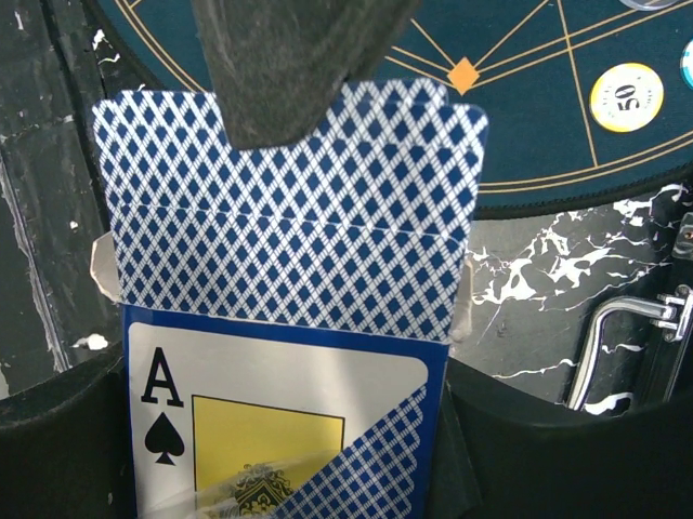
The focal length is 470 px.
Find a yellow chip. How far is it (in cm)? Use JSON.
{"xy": [627, 92], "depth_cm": 28.2}
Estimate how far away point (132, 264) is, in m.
0.088
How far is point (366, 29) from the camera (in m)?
0.061
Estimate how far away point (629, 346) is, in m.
0.306
